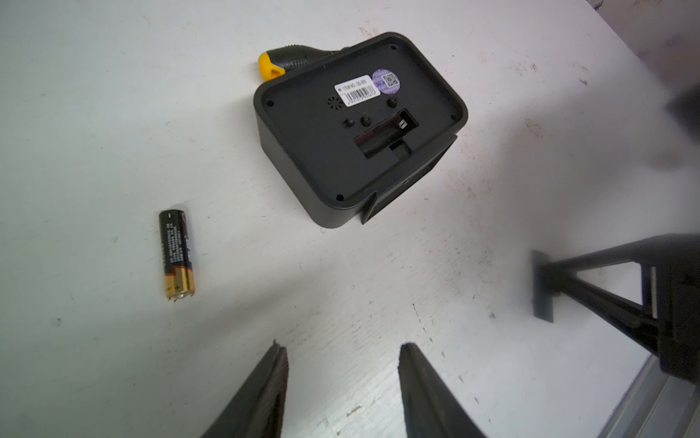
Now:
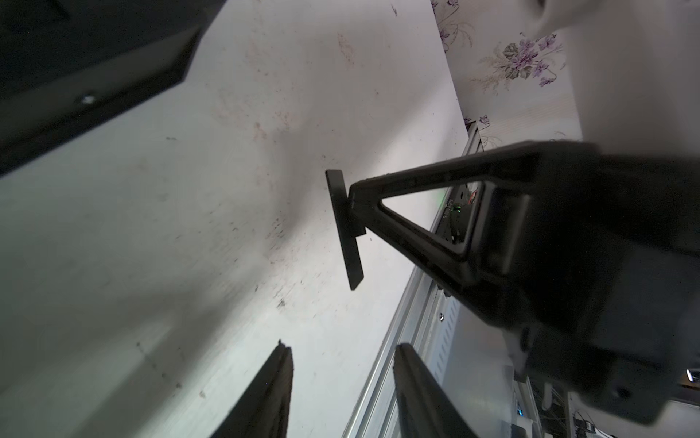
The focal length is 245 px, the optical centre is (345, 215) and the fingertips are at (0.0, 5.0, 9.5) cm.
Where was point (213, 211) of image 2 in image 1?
[446, 240]
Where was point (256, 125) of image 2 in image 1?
[469, 189]
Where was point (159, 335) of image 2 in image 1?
[422, 303]
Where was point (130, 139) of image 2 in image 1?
[410, 200]
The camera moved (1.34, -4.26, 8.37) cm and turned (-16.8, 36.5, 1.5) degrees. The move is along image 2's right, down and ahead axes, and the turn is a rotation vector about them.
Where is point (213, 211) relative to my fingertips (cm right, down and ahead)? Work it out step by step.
Same point in image 1: (446, 240)
Lens distortion: small
Without the rotation = (446, 240) rotated by (16.8, -36.5, -1.5) degrees = (282, 165)
Parallax in x = 282 − 213 = 69 px
Pixels from centre = 282 − 345 = -63 px
Depth = (focal length × move right − pixels from centre × move ahead) / parallax = (245 × 1.34 − (-63) × 8.37) / 69 = (328.3 − (-527.31)) / 69 = 855.61 / 69 = 12.4 cm
Right of the camera = (x − centre x) × depth / focal length = (213 − 345) × 12.4 / 245 = -6.7 cm
Down from the camera = (y − centre y) × depth / focal length = (211 − 215) × 12.4 / 245 = -0.2 cm
Offset = (right, down, depth) − fingertips = (-6.7, -0.2, 12.4) − (0.0, 5.0, 9.5) = (-6.7, -5.2, 2.9) cm
Between the fingers? no
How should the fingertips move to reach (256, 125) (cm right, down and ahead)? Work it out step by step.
Same point in image 1: (469, 189)
Lens distortion: small
Without the rotation = (469, 189) rotated by (16.8, -36.5, -1.5) degrees = (303, 115)
Parallax in x = 303 − 256 = 47 px
Pixels from centre = 303 − 345 = -42 px
Depth = (focal length × move right − pixels from centre × move ahead) / parallax = (245 × 1.34 − (-42) × 8.37) / 47 = (328.3 − (-351.54)) / 47 = 679.84 / 47 = 14.5 cm
Right of the camera ≈ -5.3 cm
Down from the camera ≈ -5.0 cm
Offset = (right, down, depth) − fingertips = (-5.3, -5.0, 14.5) − (0.0, 5.0, 9.5) = (-5.3, -10.0, 5.0) cm
Between the fingers? no
